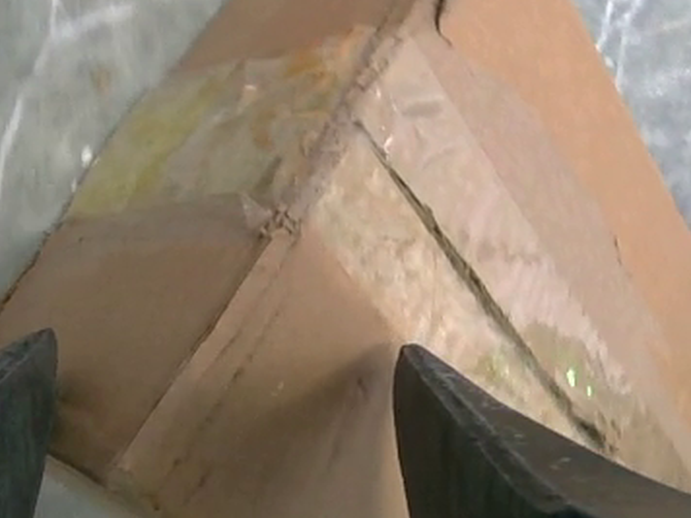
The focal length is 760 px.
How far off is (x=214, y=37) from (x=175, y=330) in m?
0.12

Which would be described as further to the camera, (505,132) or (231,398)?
(505,132)

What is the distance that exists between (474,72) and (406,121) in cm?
2.6

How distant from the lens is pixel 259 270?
0.13m

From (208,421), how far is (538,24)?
127mm

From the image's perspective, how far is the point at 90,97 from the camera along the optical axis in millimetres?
218

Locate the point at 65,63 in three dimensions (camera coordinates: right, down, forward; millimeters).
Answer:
(-81, -57, 213)

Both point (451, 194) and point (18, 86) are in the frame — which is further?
point (18, 86)

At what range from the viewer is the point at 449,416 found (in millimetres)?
110

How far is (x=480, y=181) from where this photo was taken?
17.6 centimetres

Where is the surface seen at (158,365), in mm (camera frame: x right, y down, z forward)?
(-33, 19, 130)

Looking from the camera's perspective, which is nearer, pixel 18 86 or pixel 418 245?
pixel 418 245

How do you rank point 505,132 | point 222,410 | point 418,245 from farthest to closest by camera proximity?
point 505,132, point 418,245, point 222,410

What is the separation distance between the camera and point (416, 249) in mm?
161

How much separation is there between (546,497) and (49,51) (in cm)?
18.7

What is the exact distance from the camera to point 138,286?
0.500ft

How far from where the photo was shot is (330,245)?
145 millimetres

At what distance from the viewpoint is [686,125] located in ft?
1.60

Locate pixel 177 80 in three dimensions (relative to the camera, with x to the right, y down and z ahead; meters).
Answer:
(-0.049, -0.052, 0.219)

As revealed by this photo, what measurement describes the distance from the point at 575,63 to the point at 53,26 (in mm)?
144

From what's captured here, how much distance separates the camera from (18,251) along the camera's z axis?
205mm

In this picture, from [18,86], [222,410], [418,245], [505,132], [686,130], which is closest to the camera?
[222,410]

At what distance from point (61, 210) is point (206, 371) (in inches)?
4.28
